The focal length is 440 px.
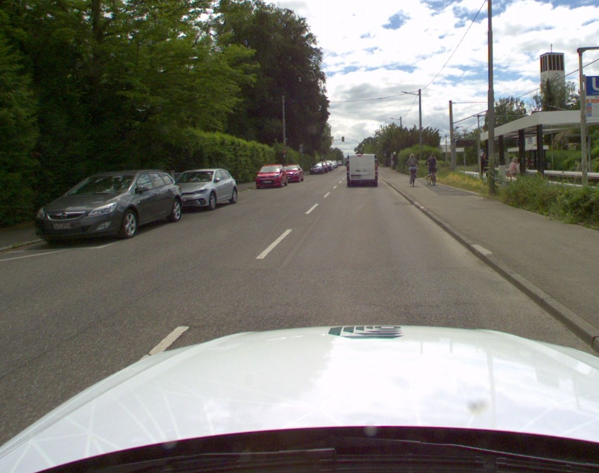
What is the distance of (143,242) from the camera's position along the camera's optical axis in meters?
9.94

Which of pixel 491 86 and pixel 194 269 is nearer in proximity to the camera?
pixel 194 269

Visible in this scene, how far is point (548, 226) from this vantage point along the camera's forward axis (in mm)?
9121

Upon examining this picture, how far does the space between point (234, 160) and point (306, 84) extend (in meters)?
39.6

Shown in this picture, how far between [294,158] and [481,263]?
49.7 m

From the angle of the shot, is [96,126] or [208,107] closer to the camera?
[96,126]

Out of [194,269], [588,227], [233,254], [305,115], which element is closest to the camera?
[194,269]

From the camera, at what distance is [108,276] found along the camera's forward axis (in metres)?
6.93

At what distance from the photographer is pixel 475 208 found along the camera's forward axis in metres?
12.9

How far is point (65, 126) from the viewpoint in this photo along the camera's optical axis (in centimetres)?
1440

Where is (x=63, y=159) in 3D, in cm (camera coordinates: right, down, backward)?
(-681, -232, -1387)

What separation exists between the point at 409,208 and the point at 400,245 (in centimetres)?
640

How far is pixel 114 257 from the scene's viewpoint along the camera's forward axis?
8.50m

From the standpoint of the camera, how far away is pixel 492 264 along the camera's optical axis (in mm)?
6185

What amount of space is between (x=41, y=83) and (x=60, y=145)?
2340 mm

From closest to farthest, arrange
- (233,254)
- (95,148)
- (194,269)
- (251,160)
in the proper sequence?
(194,269) < (233,254) < (95,148) < (251,160)

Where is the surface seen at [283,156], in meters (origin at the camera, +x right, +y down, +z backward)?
(-1.65, -9.09, -50.76)

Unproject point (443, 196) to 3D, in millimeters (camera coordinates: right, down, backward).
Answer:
(5836, -1556, -17287)

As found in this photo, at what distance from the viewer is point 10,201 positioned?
12.8 meters

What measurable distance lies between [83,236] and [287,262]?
15.9ft

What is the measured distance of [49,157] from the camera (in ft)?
44.6

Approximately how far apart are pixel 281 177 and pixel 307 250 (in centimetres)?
2059

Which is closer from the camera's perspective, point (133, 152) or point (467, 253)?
point (467, 253)
